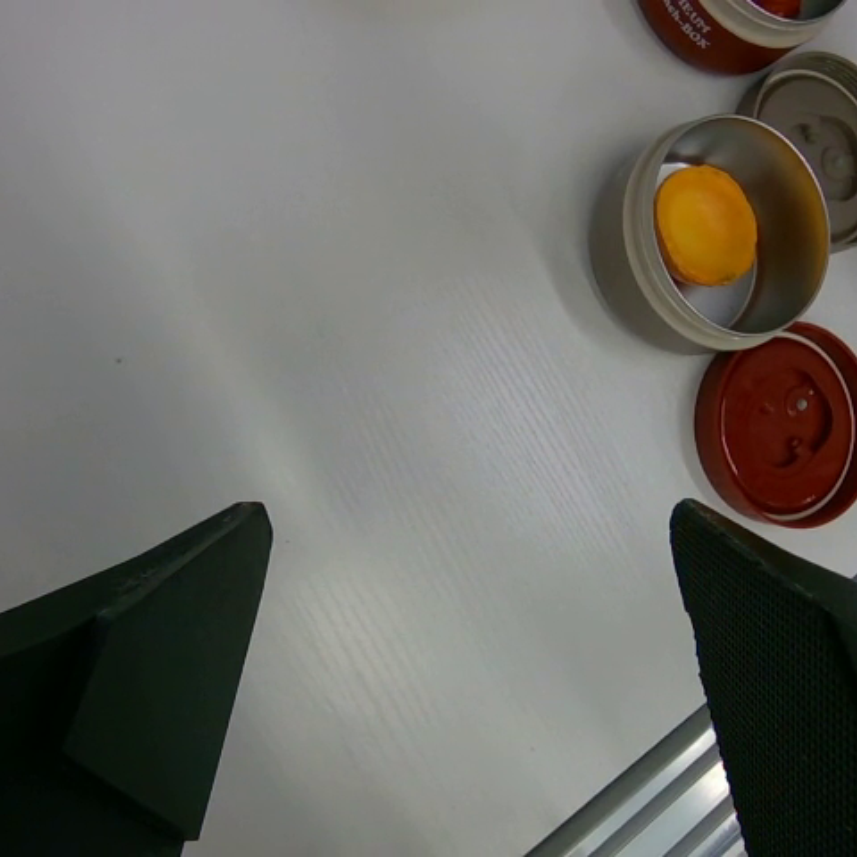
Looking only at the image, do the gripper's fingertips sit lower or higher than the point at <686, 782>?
Higher

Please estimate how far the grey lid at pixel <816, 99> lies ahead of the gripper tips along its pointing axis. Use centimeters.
34.1 centimeters

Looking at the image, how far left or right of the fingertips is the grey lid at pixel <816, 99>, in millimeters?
211 millimeters right

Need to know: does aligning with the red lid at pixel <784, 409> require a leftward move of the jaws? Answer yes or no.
No

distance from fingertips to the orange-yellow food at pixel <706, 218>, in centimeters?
27.3 centimeters

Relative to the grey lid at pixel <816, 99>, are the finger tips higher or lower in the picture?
Lower

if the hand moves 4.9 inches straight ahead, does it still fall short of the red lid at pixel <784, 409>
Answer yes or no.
Yes

